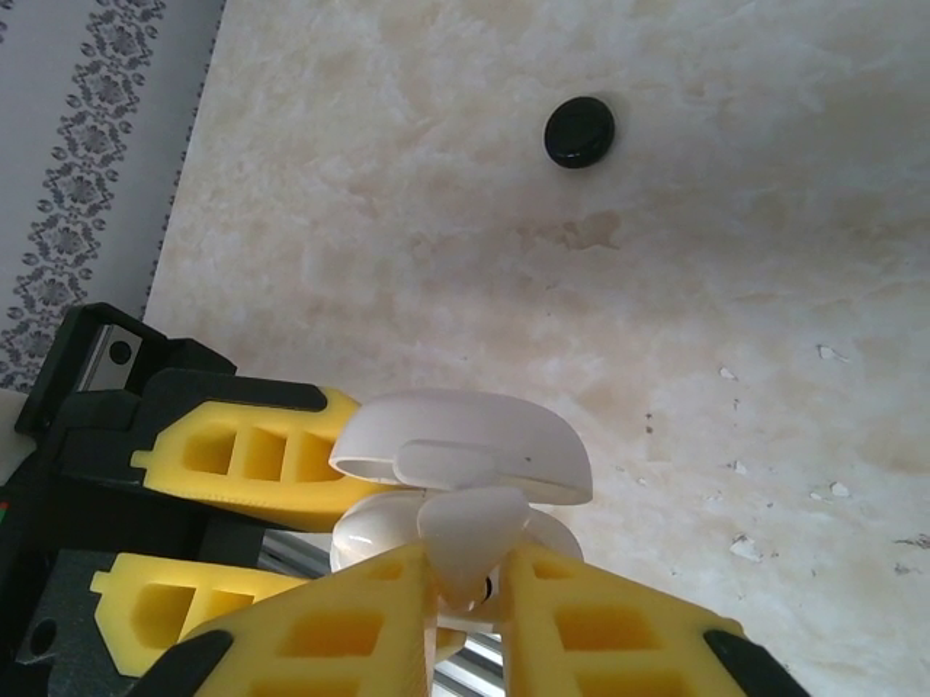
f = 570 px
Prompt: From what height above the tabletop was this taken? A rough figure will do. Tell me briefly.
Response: The camera is 36 centimetres above the tabletop.

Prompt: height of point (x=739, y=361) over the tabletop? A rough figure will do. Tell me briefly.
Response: Relative to the tabletop, the height of point (x=739, y=361) is 0 centimetres.

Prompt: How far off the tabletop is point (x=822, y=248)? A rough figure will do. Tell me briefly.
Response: Measured up from the tabletop, point (x=822, y=248) is at 0 centimetres.

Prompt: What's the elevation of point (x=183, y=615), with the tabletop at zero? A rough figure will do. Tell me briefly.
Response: Point (x=183, y=615) is 29 centimetres above the tabletop.

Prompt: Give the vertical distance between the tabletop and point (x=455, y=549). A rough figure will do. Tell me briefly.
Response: Relative to the tabletop, the height of point (x=455, y=549) is 29 centimetres.

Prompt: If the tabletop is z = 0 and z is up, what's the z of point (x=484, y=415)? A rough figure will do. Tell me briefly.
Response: Relative to the tabletop, the height of point (x=484, y=415) is 28 centimetres.

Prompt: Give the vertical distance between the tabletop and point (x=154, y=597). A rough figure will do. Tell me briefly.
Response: Measured up from the tabletop, point (x=154, y=597) is at 29 centimetres.

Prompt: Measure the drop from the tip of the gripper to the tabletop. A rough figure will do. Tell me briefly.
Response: To bring its tips level with the tabletop, the hand must descend 27 centimetres.

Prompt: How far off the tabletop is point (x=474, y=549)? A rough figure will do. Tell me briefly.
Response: Measured up from the tabletop, point (x=474, y=549) is at 28 centimetres.

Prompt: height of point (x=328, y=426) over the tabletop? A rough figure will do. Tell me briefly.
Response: Relative to the tabletop, the height of point (x=328, y=426) is 27 centimetres.

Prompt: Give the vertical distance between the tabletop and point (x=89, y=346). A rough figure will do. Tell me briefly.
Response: Relative to the tabletop, the height of point (x=89, y=346) is 29 centimetres.

